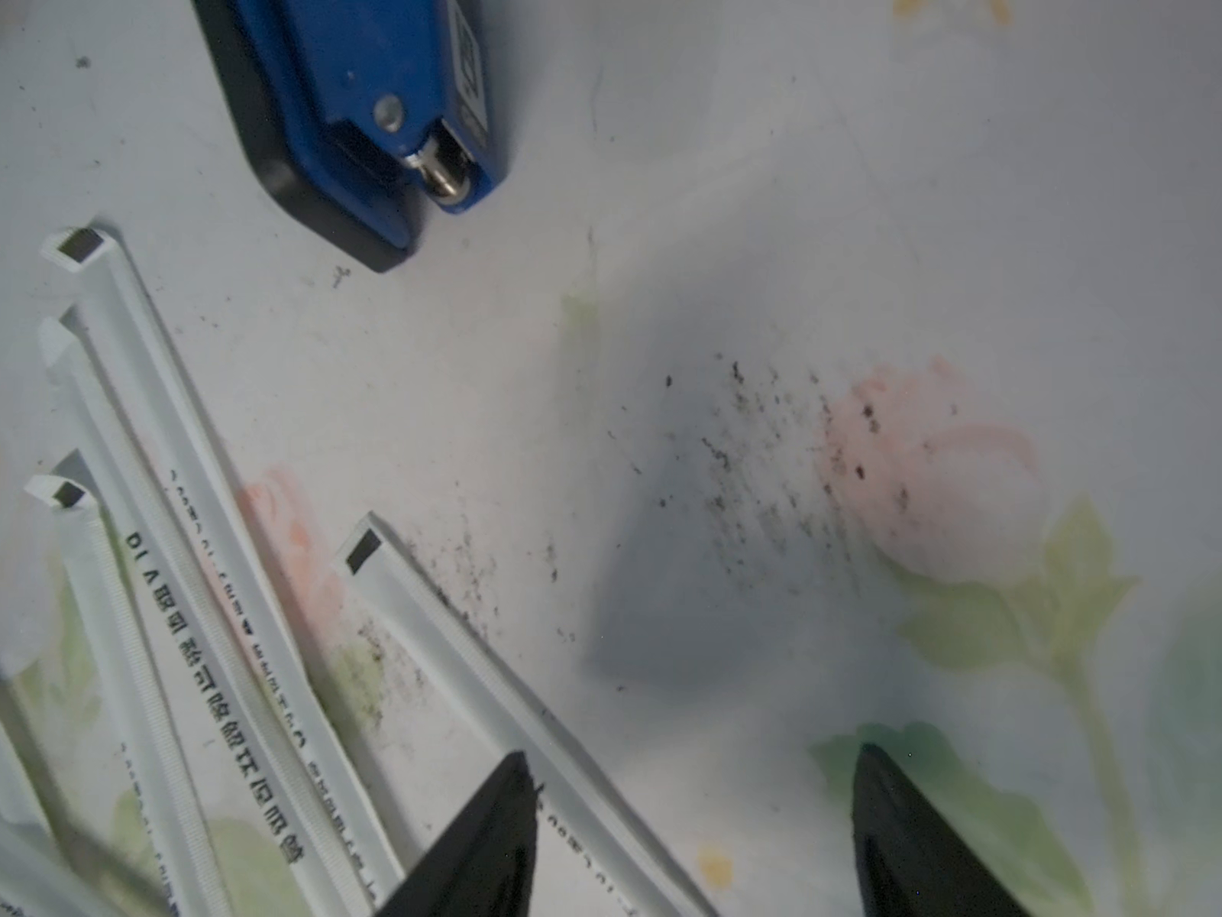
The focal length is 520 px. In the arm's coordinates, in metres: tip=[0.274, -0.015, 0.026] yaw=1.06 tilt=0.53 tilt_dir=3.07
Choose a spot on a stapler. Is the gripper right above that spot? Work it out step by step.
Stapler: pixel (349, 81)
Going straight down, the gripper lands at: (701, 727)
Offset right in the picture ≈ -0.059 m
Offset up in the picture ≈ 0.118 m
Picture right, in the arm's axes = (cos(yaw), sin(yaw)) = (cos(1.06), sin(1.06)) = (0.489, 0.872)
Picture up, in the arm's axes = (-sin(yaw), cos(yaw)) = (-0.872, 0.489)
Move = offset right × picture right + offset up × picture up = -0.059 × (0.489, 0.872) + 0.118 × (-0.872, 0.489) = (-0.132, 0.006) m
New position = tip + move = (0.274, -0.015) + (-0.132, 0.006) = (0.142, -0.009) m
Distance to move = √((-0.132)² + 0.006²) = 0.132 m
Lined up (within 0.02 m)? 0.132 ≥ 0.02, so no
